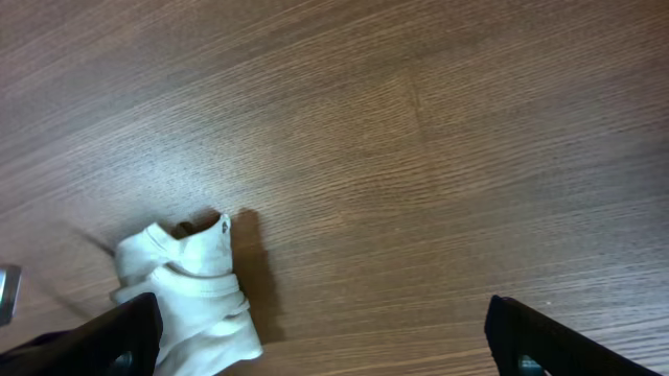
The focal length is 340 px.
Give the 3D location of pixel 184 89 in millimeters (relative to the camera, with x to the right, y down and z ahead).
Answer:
(-123, -82, 283)

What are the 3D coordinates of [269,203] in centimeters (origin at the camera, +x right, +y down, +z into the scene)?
(-5.1, 1.3, 28.1)

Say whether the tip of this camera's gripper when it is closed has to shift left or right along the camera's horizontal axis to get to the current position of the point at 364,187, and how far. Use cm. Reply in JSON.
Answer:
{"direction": "right", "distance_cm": 2.6}

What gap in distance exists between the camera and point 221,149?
283mm

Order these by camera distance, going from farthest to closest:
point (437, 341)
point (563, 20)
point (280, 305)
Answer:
point (280, 305)
point (437, 341)
point (563, 20)

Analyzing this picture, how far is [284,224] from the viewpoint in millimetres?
280

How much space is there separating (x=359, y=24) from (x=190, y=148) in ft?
0.558

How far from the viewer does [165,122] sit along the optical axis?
0.291 meters

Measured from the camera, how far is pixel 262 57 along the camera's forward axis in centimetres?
26.6

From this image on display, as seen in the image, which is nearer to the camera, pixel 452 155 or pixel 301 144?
pixel 452 155

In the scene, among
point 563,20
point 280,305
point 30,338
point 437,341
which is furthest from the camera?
point 30,338

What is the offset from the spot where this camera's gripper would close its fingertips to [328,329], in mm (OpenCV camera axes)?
(-2, 85, 190)

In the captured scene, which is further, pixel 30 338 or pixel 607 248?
pixel 30 338

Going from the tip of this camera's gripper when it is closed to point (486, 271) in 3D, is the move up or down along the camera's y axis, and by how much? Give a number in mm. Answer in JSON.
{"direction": "down", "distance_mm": 28}

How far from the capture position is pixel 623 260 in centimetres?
23.3

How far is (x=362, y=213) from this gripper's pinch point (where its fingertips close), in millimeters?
173

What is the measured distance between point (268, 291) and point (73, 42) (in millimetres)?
281

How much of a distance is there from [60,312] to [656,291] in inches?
20.29

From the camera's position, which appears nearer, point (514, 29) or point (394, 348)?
point (514, 29)

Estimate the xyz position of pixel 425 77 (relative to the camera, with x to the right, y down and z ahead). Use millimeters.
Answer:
(68, -79, 244)

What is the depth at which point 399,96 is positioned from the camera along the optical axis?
0.249 meters

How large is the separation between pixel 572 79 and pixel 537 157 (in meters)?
0.055

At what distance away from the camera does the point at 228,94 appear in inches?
10.85

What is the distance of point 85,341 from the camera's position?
66 millimetres

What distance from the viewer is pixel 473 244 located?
252 mm

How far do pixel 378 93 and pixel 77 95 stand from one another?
0.271 metres

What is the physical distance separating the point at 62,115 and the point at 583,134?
430 mm
